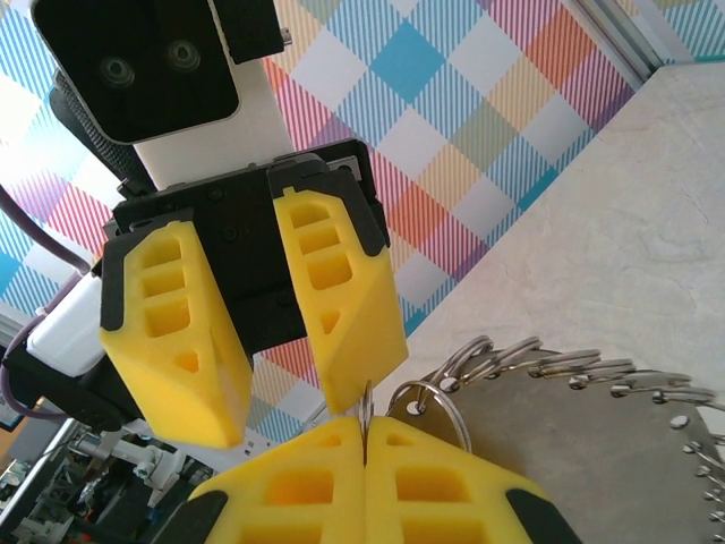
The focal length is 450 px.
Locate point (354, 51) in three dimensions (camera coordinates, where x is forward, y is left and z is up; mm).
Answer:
(676, 5, 338)

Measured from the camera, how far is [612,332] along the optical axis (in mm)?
465

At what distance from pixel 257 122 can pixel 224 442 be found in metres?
0.104

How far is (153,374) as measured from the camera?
0.096 meters

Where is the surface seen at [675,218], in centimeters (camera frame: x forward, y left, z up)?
(48.5, -35.0, 6.1)

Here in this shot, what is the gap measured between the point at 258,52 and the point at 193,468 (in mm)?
1485

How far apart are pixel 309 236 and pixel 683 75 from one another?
2.391ft

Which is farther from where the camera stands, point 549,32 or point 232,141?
point 549,32

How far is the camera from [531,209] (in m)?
0.721

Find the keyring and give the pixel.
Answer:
[571,360]

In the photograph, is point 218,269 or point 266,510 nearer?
point 266,510

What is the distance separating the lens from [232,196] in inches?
5.89

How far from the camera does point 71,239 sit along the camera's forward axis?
0.744m

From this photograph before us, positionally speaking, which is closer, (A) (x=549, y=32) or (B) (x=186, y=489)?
(A) (x=549, y=32)

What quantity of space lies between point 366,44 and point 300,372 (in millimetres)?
597

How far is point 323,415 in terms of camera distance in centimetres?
87.2

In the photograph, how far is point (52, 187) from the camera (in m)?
0.710

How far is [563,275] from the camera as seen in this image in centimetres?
57.3
